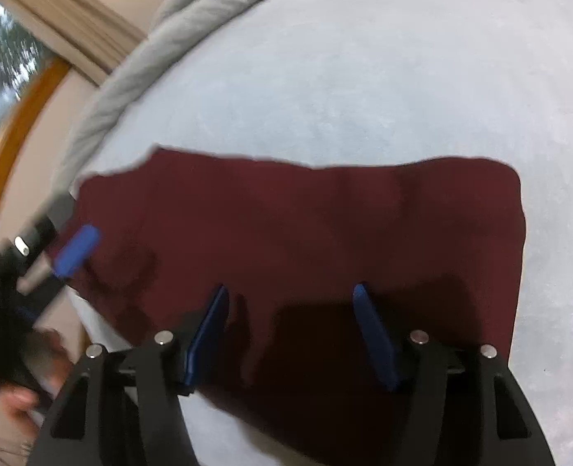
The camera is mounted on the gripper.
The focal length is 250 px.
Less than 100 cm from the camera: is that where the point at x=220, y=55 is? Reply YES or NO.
YES

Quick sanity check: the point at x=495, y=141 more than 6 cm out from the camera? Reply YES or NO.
YES

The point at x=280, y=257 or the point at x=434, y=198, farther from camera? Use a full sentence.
Out of the point at x=280, y=257 and the point at x=434, y=198, the one further from the camera is the point at x=280, y=257.

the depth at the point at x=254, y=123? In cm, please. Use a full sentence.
The distance between the lens and the point at x=254, y=123 is 25.8 cm.

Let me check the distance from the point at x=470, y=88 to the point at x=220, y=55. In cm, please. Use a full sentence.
The actual distance between the point at x=470, y=88 and the point at x=220, y=55 is close to 43.9 cm.

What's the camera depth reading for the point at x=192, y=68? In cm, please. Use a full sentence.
The distance between the lens and the point at x=192, y=68 is 43.8 cm.

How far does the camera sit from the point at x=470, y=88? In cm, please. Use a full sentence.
Relative to the camera, the point at x=470, y=88 sits at a depth of 15.5 cm.

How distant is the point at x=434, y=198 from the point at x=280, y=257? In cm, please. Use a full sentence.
The Euclidean distance from the point at x=280, y=257 to the point at x=434, y=198 measures 9.1 cm.

